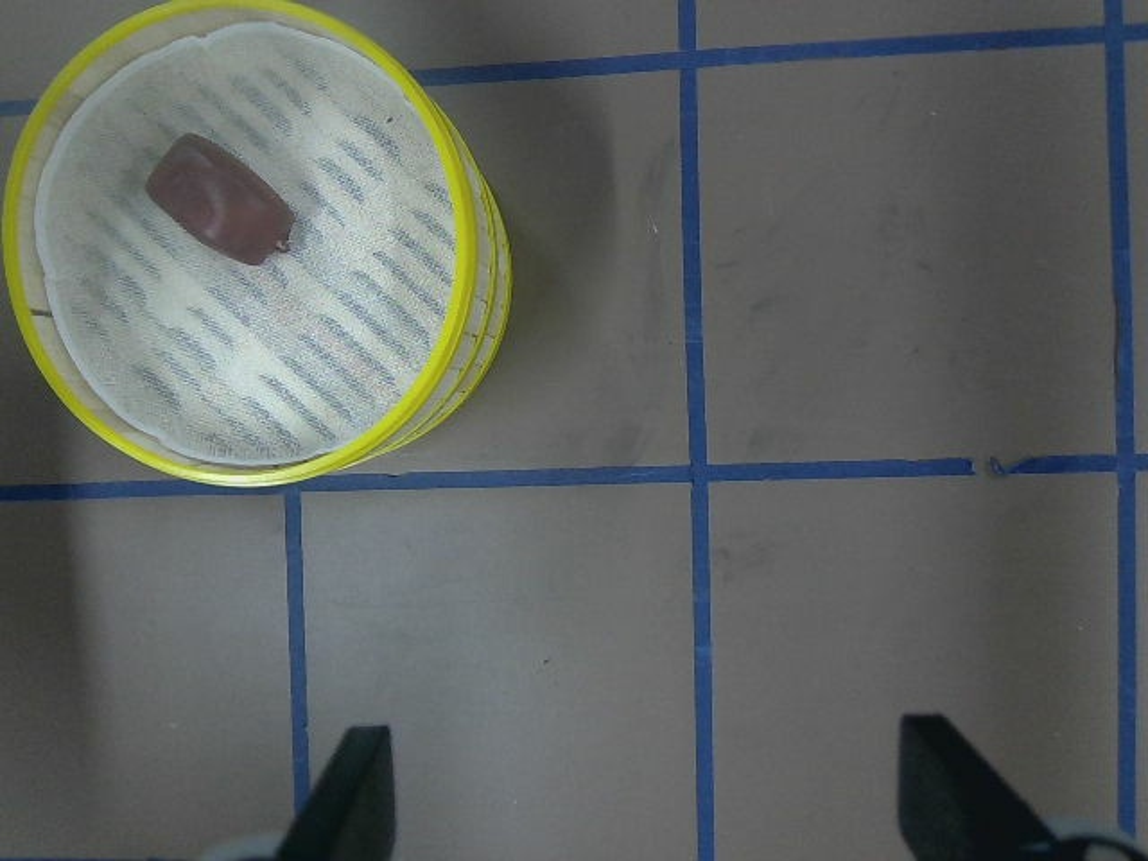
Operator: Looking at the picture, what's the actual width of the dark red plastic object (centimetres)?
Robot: 4.1cm
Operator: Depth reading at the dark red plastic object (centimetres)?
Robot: 36.9cm
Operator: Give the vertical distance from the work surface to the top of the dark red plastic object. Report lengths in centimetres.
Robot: 12.8cm
